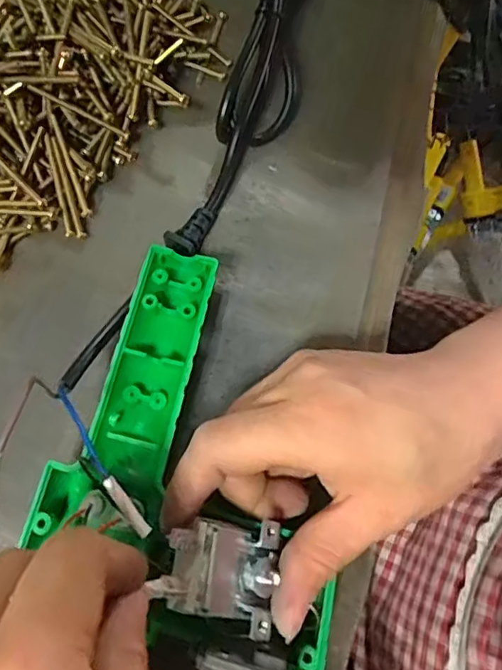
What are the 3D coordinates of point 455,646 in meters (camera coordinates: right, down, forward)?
(0.093, 0.141, 0.278)

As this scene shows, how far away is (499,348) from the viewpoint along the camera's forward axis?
23.3 cm

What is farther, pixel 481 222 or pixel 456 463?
pixel 481 222

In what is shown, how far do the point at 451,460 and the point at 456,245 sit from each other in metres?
1.002

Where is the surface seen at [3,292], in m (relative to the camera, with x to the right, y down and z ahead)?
(-0.125, -0.021, 0.263)

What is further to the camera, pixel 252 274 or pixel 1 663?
pixel 252 274

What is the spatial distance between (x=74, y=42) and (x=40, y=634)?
265 millimetres

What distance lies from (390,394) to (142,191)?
6.71 inches

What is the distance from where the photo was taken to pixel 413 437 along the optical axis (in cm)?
19.3

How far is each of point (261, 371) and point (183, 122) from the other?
15.5 centimetres

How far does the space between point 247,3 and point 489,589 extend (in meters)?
0.361

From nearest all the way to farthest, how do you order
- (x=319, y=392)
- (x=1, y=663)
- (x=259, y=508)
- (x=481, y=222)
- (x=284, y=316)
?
(x=1, y=663), (x=319, y=392), (x=259, y=508), (x=284, y=316), (x=481, y=222)

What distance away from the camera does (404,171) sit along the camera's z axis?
11.85 inches

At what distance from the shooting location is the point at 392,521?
7.98 inches

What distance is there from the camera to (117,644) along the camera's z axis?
15.8 centimetres

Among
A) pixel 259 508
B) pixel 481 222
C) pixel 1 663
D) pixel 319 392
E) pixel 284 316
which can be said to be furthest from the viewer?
pixel 481 222

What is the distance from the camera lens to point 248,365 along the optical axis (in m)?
0.263

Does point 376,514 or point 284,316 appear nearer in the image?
point 376,514

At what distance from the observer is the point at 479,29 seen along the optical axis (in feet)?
1.240

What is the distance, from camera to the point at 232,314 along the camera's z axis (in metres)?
0.270

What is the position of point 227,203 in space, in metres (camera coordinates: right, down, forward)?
(-0.013, -0.072, 0.288)

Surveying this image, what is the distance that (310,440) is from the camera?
0.190m

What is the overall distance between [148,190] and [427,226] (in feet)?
2.976
